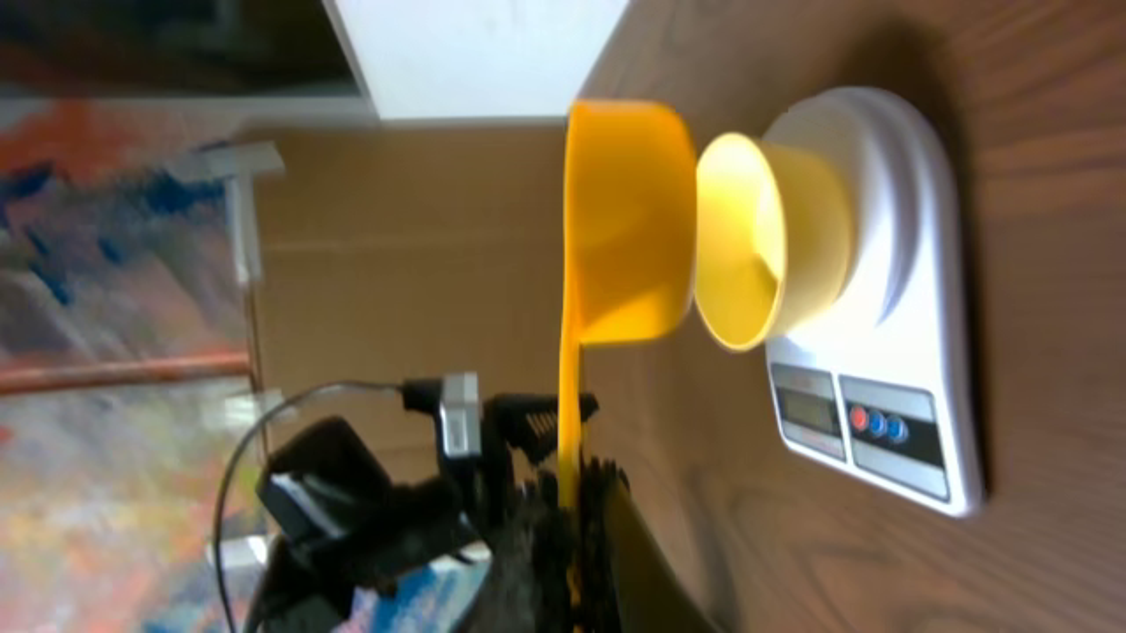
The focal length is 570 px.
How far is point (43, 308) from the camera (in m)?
0.939
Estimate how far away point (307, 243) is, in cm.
101.7
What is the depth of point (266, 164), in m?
1.005
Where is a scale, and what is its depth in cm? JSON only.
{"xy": [870, 366], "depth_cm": 30.5}
